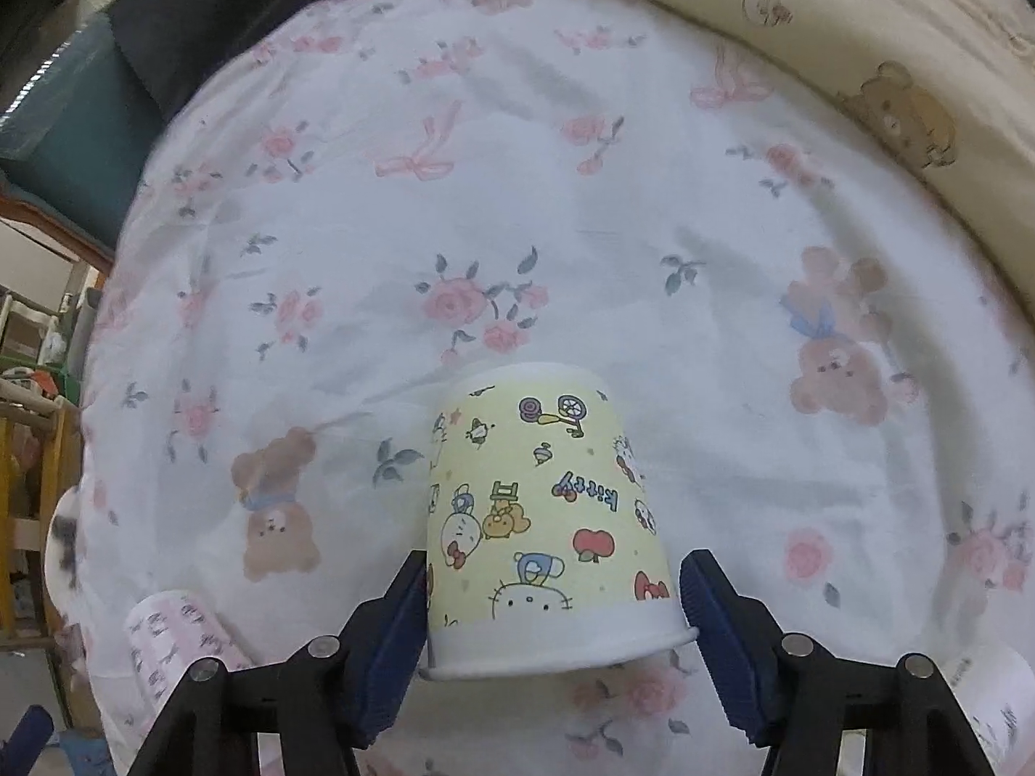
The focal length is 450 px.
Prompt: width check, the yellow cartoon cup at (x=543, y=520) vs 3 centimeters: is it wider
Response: yes

